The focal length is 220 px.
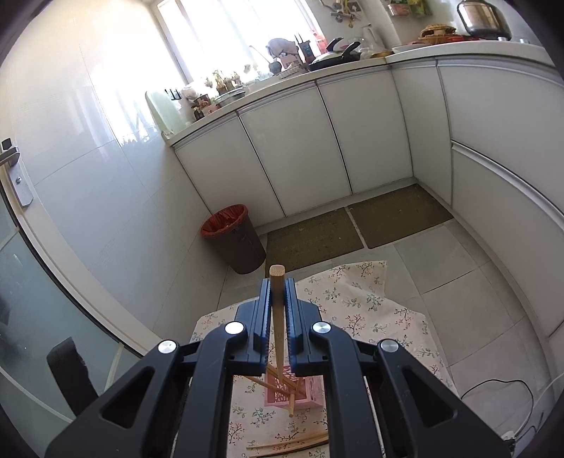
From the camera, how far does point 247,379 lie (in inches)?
15.94

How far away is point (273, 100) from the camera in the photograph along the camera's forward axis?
0.881 meters

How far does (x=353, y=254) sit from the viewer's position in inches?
37.05

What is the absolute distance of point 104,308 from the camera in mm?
359

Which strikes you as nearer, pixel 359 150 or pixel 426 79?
pixel 426 79

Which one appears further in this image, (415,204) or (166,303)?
(415,204)

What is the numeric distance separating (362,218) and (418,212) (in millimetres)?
316

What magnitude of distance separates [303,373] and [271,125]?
1.052 m

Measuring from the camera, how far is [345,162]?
1055 mm

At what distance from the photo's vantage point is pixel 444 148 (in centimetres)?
65.0

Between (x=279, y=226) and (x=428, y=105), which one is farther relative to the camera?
(x=279, y=226)

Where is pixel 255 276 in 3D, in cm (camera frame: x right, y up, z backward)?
(-11.9, -22.7, -109.5)

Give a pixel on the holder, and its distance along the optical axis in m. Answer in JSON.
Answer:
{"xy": [299, 390], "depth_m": 0.294}

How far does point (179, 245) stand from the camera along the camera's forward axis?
35.28 inches

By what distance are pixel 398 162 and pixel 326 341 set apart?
1.236 meters

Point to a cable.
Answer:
(492,379)

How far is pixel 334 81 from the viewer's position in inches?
31.97

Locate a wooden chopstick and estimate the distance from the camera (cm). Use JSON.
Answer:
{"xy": [277, 317], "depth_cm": 12.5}

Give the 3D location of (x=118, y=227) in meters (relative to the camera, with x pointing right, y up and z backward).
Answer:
(-0.540, 0.017, -0.589)

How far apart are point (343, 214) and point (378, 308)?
2.754 ft
